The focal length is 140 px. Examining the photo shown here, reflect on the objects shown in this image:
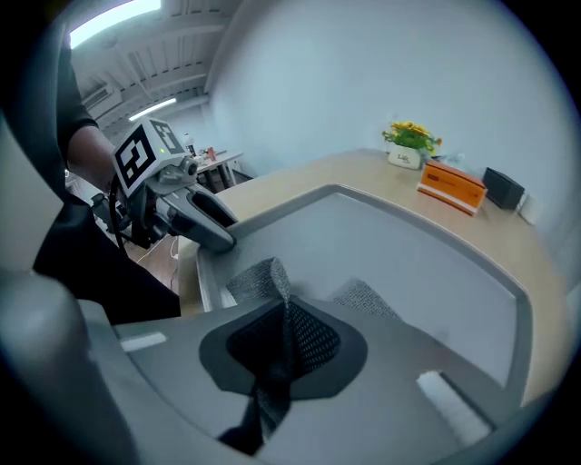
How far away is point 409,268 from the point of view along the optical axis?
0.116 meters

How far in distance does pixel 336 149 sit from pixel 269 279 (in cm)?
110.1

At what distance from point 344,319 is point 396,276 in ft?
0.290

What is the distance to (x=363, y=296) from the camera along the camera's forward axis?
11.7 cm

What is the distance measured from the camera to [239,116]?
1.825 meters

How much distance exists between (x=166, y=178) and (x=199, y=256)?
0.333 ft

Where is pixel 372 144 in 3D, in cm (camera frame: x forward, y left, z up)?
(68.6, -50.6, 52.6)

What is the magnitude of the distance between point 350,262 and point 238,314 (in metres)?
0.117

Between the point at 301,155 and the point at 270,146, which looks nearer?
the point at 301,155

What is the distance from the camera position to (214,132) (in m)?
3.232

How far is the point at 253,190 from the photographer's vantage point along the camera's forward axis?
359 mm

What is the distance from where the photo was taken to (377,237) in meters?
0.156

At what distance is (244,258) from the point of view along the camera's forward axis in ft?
0.530

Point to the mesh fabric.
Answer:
[266, 276]

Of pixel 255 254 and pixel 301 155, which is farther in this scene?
pixel 301 155

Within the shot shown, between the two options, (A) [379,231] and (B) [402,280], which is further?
(A) [379,231]

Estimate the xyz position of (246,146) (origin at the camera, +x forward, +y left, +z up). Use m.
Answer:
(2.119, 0.765, 1.466)

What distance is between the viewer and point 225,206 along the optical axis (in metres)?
0.207
